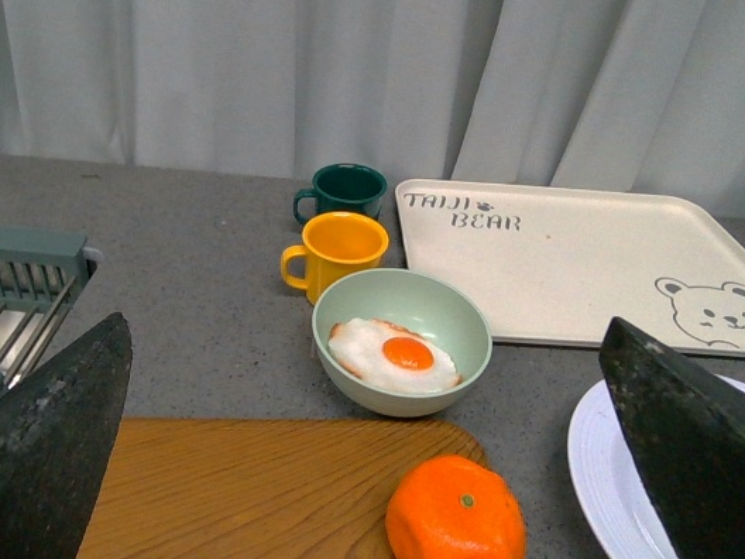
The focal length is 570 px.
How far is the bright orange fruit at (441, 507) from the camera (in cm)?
30.5
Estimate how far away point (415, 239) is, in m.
0.619
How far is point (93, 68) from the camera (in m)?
0.667
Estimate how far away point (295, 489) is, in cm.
35.5
